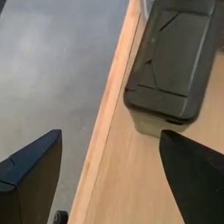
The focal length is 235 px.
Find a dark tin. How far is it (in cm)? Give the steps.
Position in the image: (170, 56)
Edges: (141, 43), (211, 65)
Size in the image = √((211 − 141)² + (65 − 43)²) = 73 px
Actual size ≈ 3.0 cm
Depth = focal length × actual size ÷ size in the image = 235 × 3.0 ÷ 73 = 9.7 cm
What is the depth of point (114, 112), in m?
0.182
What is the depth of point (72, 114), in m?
1.214
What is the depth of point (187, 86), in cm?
9.2
